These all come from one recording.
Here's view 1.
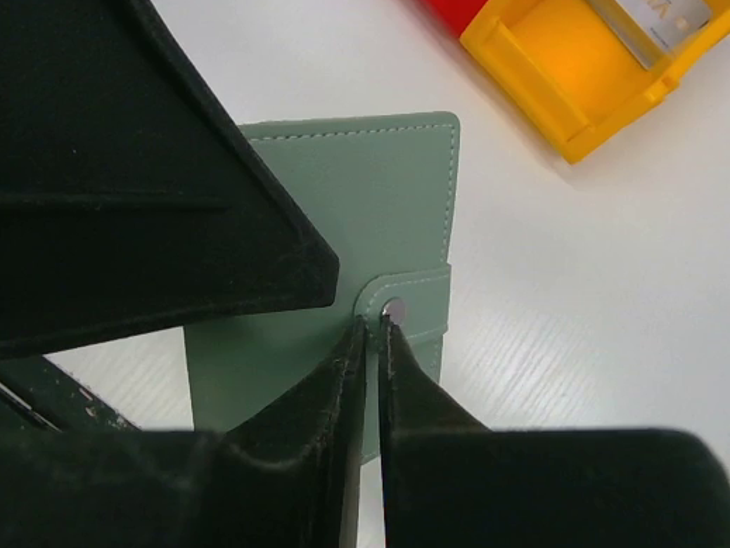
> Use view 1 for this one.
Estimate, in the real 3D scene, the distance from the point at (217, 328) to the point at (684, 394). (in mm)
366mm
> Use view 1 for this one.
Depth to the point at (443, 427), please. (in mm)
82mm
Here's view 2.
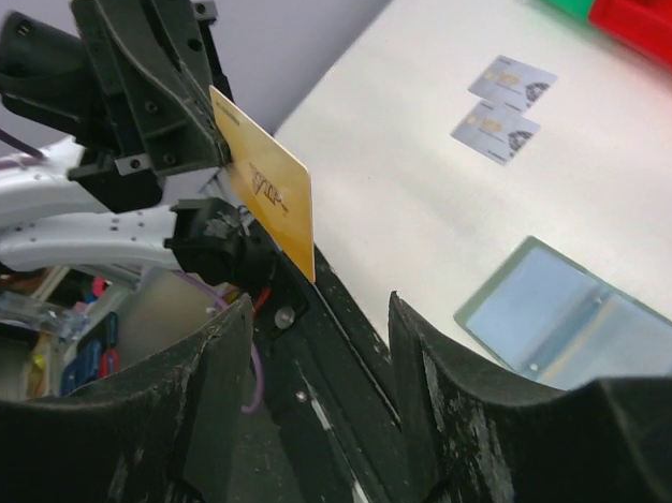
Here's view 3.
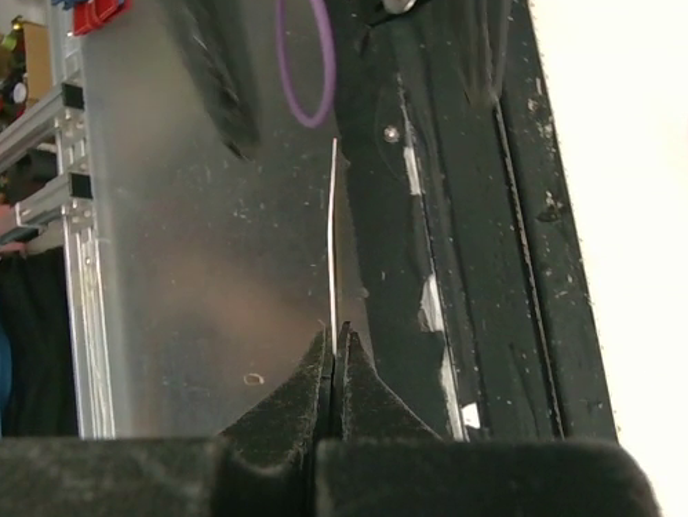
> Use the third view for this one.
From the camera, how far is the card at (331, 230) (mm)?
424mm
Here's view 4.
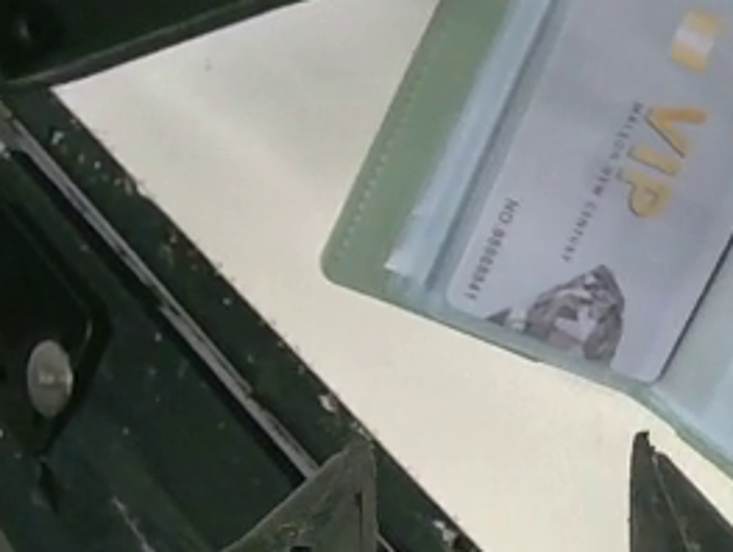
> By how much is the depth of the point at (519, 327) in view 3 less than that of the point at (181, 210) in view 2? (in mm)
144mm
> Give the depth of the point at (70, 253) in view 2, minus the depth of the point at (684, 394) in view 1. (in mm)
87mm
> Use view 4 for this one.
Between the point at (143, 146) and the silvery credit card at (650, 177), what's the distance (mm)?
229mm
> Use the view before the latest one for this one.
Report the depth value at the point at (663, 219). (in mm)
287mm
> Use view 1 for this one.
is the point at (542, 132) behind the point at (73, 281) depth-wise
yep
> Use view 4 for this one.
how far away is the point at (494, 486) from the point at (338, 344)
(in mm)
73mm
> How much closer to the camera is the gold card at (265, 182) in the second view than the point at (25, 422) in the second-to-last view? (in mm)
710mm
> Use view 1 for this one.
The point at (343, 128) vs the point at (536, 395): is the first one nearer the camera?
yep
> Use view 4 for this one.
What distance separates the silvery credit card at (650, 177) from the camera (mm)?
244mm
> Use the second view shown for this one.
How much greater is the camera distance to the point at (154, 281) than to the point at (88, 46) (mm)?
533mm
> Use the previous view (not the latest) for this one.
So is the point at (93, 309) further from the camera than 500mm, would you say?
yep
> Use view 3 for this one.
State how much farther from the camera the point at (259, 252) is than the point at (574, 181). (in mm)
166mm
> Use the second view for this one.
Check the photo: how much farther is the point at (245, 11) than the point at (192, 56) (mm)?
417mm
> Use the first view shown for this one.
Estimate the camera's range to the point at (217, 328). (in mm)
139mm
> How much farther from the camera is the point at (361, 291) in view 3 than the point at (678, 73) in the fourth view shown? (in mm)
174mm
